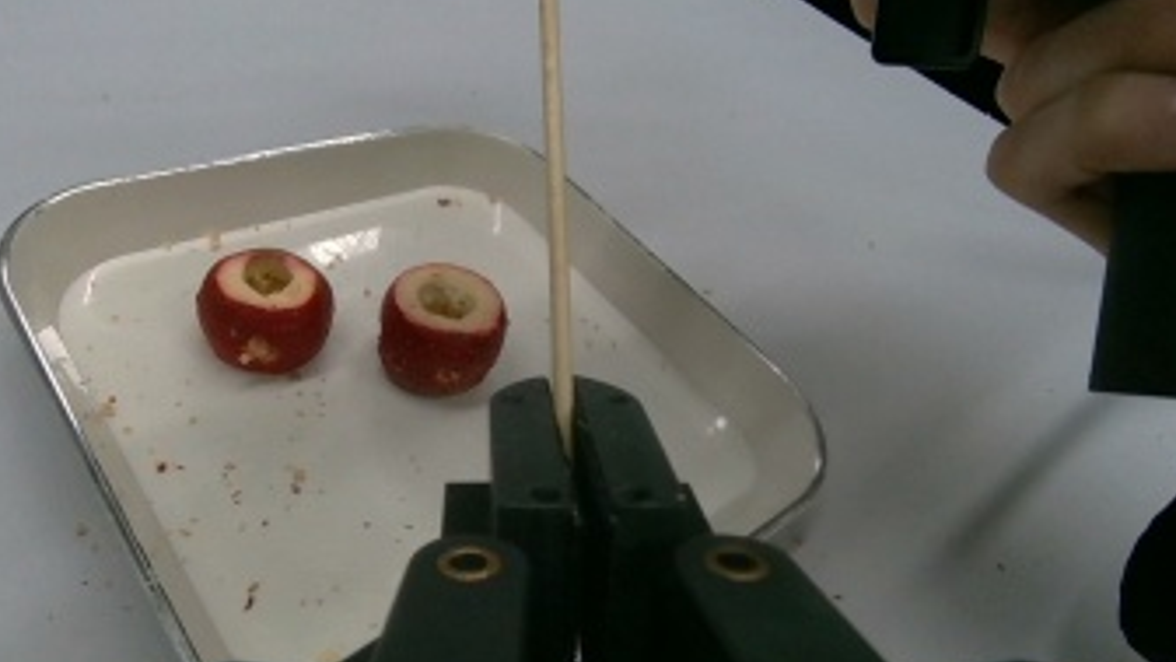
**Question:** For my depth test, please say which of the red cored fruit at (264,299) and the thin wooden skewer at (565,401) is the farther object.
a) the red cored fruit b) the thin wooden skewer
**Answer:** a) the red cored fruit

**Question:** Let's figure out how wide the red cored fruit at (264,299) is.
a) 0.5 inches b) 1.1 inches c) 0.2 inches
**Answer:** b) 1.1 inches

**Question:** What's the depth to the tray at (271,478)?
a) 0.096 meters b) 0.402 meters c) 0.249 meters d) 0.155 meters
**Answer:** d) 0.155 meters

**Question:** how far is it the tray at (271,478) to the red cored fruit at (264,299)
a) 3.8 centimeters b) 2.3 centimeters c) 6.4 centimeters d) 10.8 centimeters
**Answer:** a) 3.8 centimeters

